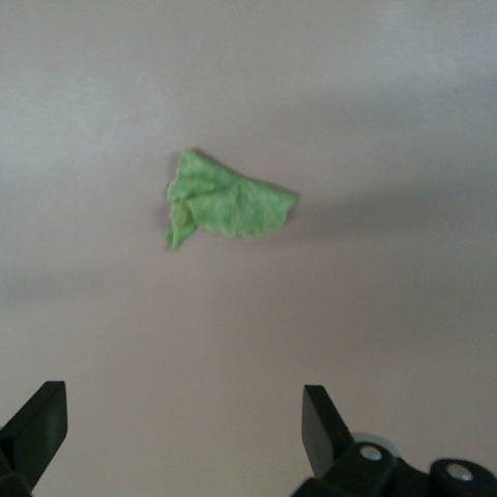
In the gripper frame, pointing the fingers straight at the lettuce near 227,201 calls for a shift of 0.03 m to the right and 0.09 m up.
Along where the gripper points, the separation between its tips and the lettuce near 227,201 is 0.22 m.
